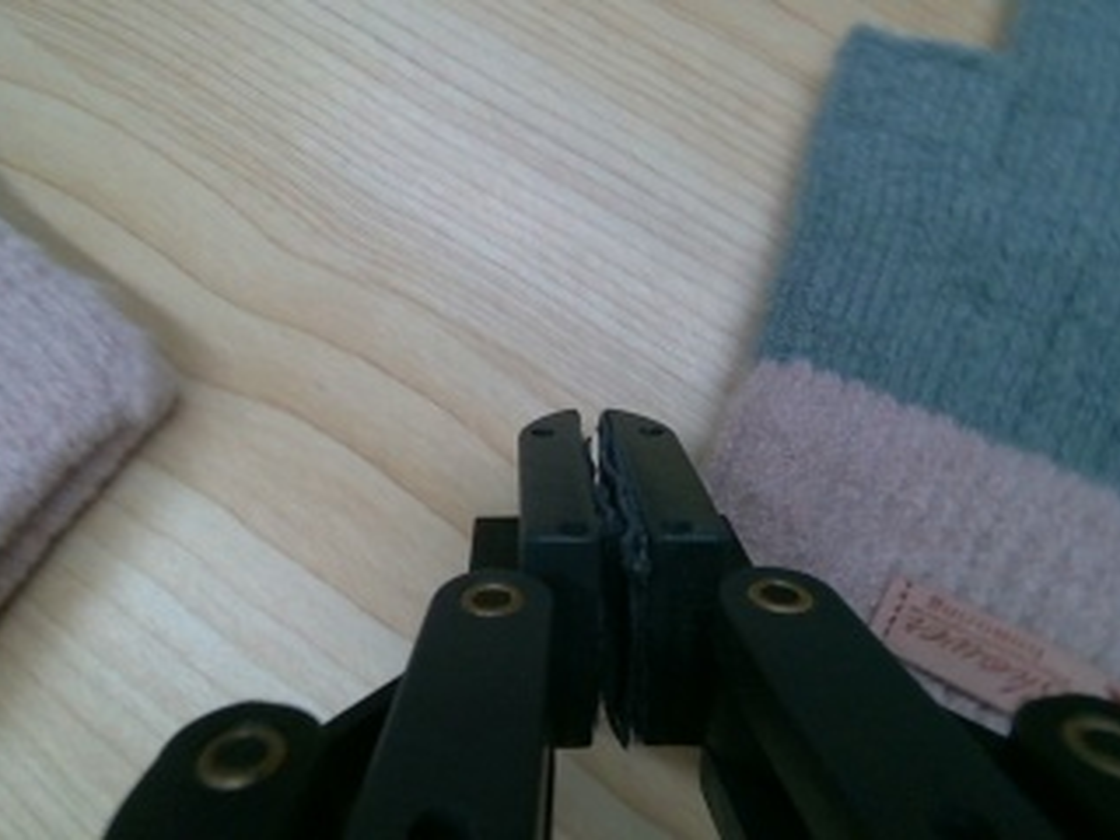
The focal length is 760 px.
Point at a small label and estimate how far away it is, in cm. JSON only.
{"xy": [957, 642], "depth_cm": 11.1}
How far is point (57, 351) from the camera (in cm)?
11.3
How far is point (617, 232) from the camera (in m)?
0.13
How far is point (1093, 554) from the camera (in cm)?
11.3
